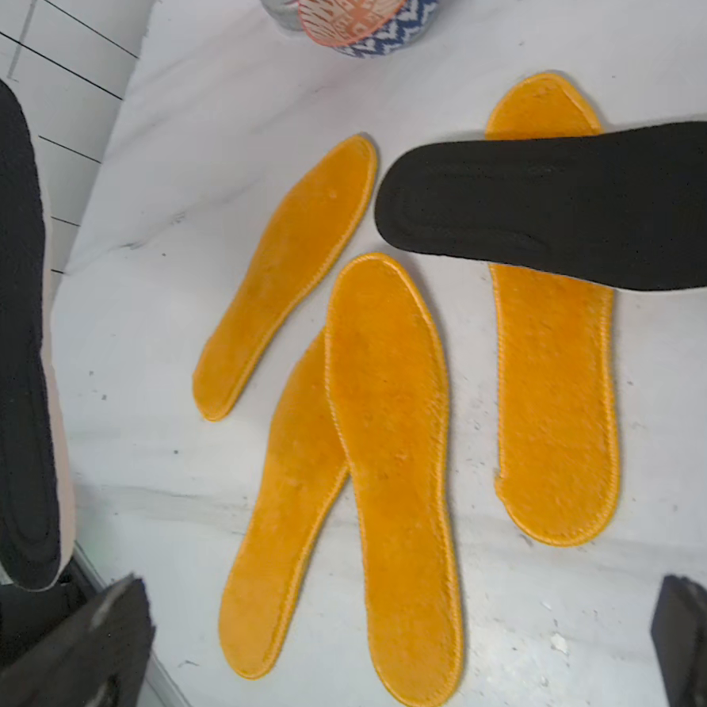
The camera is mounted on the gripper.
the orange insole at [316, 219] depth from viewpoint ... 0.397 meters
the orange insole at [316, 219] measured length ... 0.241 meters
